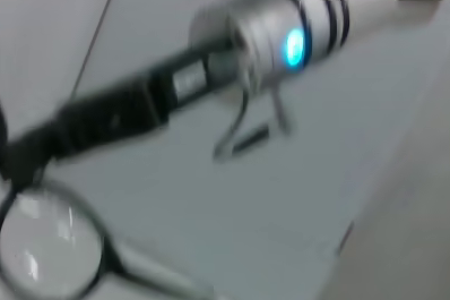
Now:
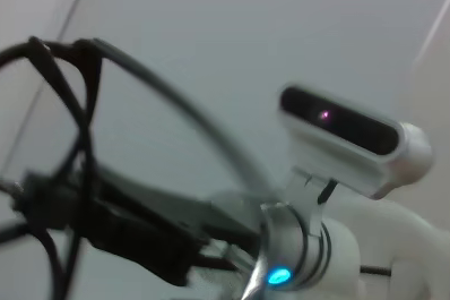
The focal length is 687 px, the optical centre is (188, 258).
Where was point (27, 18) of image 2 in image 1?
out of view
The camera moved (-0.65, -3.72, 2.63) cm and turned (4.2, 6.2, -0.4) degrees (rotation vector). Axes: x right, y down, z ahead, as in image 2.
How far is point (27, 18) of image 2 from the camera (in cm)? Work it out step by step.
Match in image 1: out of view, so can't triangulate
Depth ~ 73.4 cm
